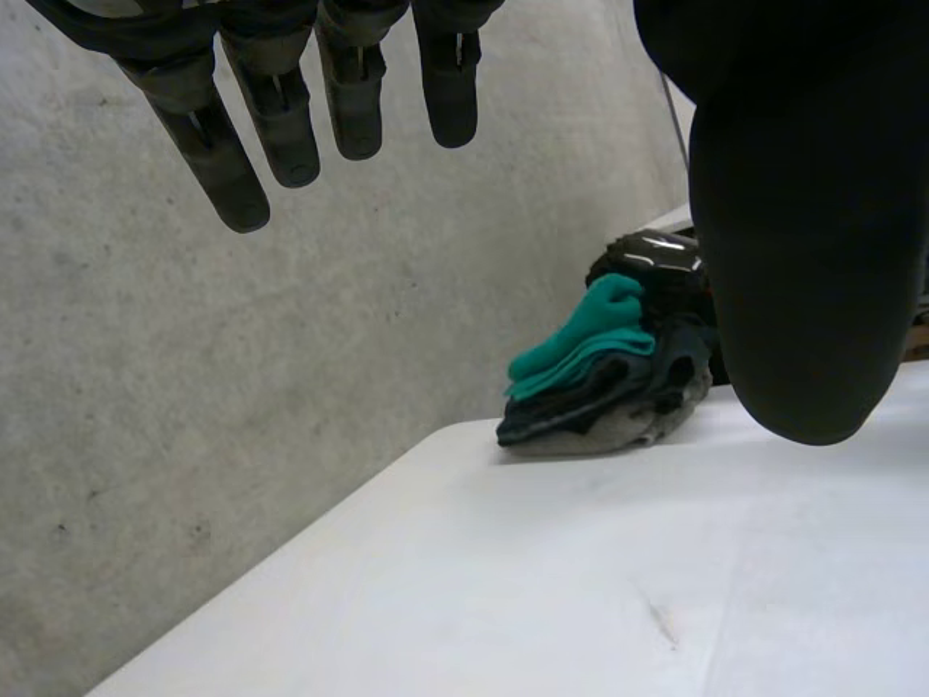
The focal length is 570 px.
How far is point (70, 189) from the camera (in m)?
0.600
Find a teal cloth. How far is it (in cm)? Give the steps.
Position in the image: (601, 325)
Endpoints: (519, 356), (641, 309)
Size in pixels = √((641 - 519)² + (356 - 309)²) = 131 px
Actual size ≈ 15.3 cm
Distance = focal length · actual size / size in pixels = 570 · 15.3 / 131 = 66.6 cm
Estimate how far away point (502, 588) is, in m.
0.459
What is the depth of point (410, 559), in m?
0.561
